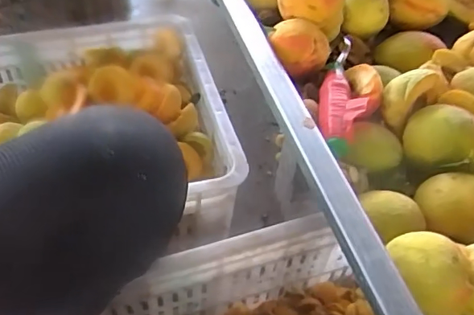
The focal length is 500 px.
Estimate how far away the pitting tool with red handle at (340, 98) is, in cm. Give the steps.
Endpoints: (345, 37), (340, 160)
Physical size ≈ 10.5 cm
Size in pixels = √((345 − 340)² + (160 − 37)²) = 123 px
Distance from the camera = focal length × physical size / size in pixels = 500 × 10.5 / 123 = 42.7 cm
